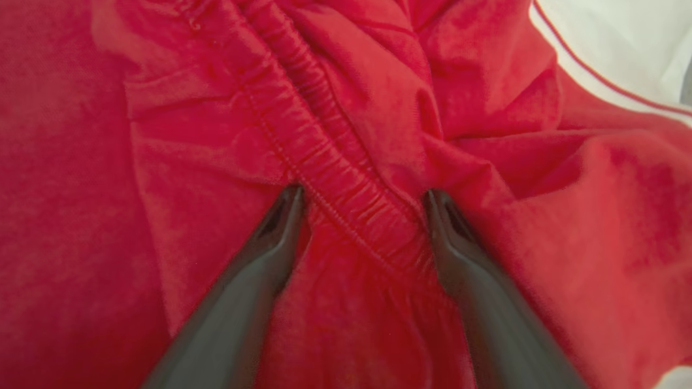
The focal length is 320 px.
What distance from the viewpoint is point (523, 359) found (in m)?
0.057

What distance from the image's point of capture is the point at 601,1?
0.351ft

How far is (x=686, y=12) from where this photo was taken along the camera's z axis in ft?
0.358

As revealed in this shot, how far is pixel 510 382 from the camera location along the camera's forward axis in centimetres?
5.6

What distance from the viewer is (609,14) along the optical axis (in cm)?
10.7

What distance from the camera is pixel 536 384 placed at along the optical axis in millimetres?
54

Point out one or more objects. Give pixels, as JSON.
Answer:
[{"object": "garment", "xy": [341, 118]}]
